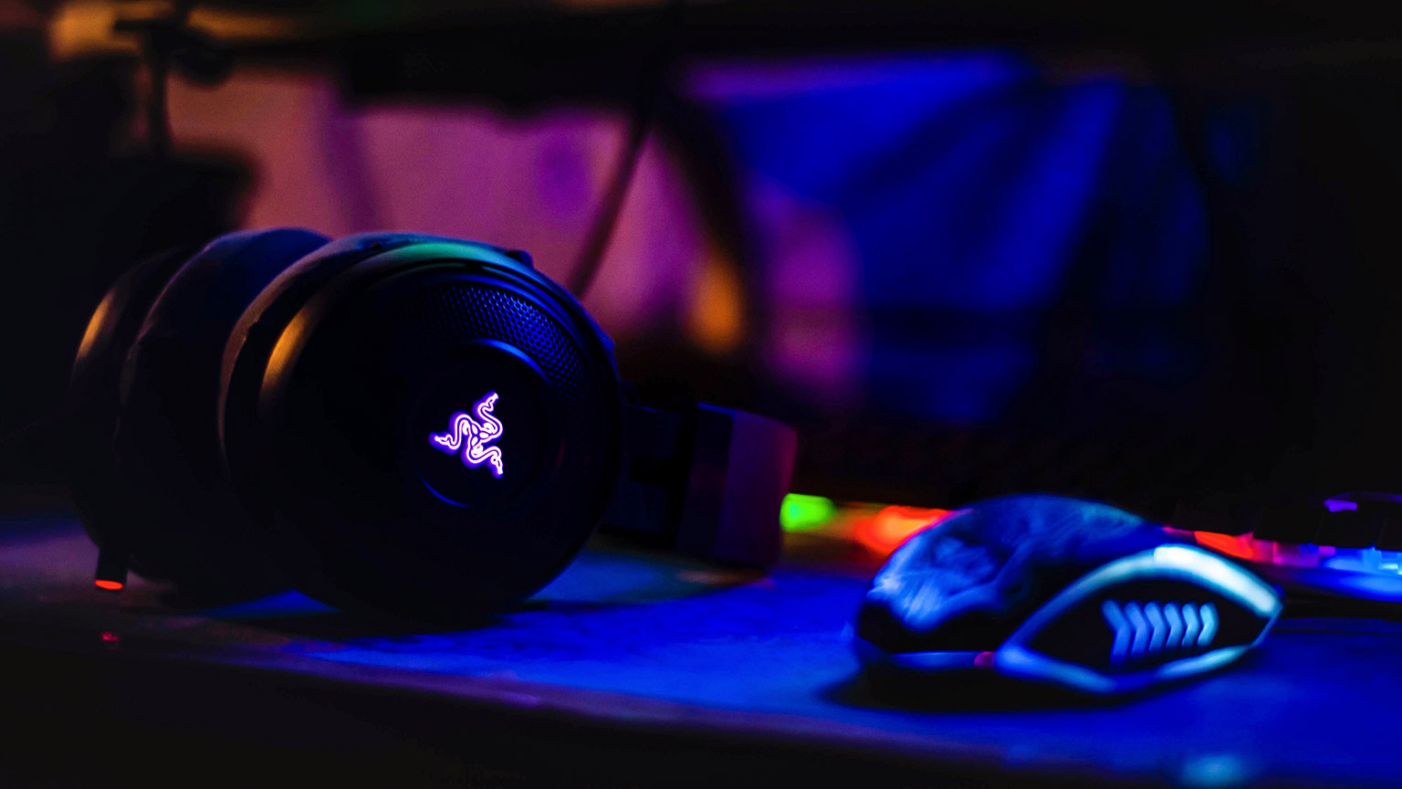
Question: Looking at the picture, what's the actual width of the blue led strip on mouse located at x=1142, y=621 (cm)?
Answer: 2.9

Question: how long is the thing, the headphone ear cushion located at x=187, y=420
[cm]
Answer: 9.5

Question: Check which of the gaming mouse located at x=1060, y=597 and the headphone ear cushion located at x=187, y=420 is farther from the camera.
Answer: headphone ear cushion

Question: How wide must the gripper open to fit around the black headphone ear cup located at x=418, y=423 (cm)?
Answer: 10.1

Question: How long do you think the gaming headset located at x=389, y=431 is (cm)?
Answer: 19.4

